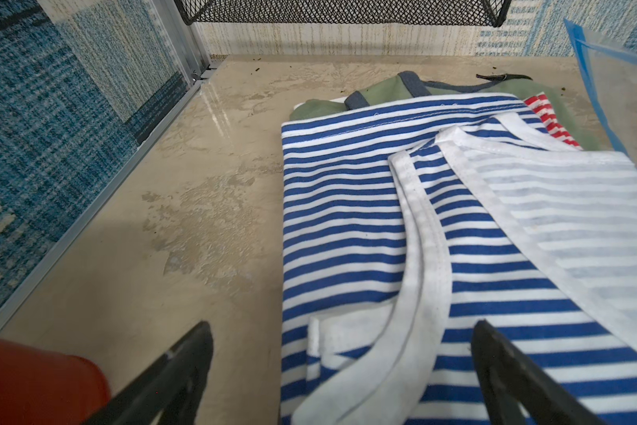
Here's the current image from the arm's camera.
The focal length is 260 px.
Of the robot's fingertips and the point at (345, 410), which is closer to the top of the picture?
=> The robot's fingertips.
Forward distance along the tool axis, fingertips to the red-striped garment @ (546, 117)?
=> 14.4 cm.
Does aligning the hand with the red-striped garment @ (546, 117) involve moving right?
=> Yep.
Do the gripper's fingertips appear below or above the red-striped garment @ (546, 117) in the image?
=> Below.
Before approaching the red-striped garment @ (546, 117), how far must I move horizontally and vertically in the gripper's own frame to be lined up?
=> Right by 16.0 cm; up by 3.7 cm.
